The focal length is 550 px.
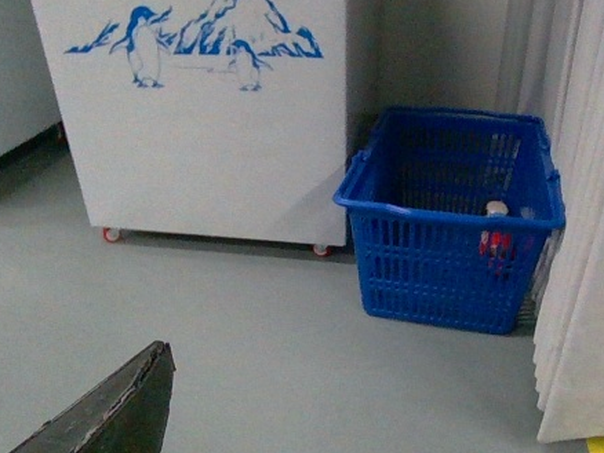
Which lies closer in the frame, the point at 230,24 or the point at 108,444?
the point at 108,444

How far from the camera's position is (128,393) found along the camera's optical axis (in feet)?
0.277

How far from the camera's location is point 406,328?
35.31 inches

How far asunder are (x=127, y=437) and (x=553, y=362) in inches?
27.26

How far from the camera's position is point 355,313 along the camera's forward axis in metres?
0.931

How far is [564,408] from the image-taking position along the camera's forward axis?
2.187 ft

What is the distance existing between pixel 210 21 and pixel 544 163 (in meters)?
0.570

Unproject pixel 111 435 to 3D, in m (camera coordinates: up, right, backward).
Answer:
(-0.030, -0.027, -0.080)

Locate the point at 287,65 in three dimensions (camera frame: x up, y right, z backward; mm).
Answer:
(256, -22, -883)

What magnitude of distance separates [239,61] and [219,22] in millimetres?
64

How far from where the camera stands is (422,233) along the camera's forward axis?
82.2 cm

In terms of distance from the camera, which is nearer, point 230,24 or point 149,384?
point 149,384

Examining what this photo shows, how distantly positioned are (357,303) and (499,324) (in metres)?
0.241

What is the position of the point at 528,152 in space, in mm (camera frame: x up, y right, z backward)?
(136, 414, -974)

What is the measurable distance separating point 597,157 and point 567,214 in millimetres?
145

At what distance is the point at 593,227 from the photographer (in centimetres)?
56.3

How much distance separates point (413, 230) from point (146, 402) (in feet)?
2.482

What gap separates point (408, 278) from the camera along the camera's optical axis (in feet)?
2.846

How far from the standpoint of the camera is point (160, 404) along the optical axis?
0.312 feet

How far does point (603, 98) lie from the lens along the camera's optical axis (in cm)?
56.5
